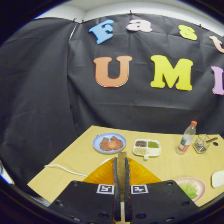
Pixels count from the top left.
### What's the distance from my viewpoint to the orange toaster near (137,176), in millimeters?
Roughly 82 mm.

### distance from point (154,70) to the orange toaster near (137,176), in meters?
Roughly 0.810 m.

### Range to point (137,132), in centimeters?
Roughly 71.7 cm.

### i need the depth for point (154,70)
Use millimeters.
Roughly 675 mm.

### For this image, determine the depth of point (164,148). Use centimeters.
Roughly 51.5 cm.

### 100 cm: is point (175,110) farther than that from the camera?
No.

